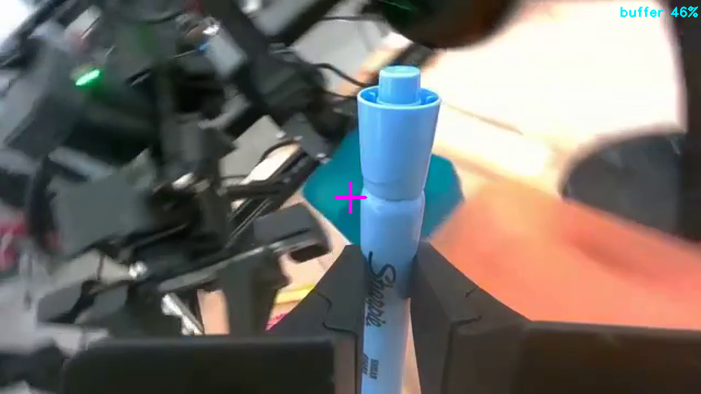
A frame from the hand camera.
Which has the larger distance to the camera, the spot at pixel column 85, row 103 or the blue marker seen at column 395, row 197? the spot at pixel column 85, row 103
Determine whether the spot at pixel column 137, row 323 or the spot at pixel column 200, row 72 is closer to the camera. the spot at pixel column 137, row 323
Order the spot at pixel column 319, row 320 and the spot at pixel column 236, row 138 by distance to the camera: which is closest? the spot at pixel column 319, row 320
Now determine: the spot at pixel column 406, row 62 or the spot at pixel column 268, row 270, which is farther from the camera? the spot at pixel column 406, row 62
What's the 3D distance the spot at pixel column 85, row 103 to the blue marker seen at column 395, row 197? approx. 0.190 metres
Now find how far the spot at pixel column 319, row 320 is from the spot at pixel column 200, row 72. approx. 0.260 metres
